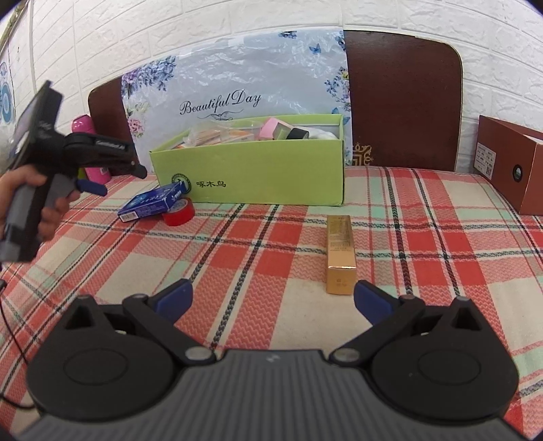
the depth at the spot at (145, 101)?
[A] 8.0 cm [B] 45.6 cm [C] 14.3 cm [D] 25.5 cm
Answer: B
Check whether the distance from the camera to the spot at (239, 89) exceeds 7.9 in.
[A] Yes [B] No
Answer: A
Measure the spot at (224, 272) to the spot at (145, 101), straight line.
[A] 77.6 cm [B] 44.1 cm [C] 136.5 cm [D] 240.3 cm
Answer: B
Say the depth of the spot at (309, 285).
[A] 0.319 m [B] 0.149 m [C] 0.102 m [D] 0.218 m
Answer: D
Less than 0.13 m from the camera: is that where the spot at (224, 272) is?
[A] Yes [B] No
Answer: B
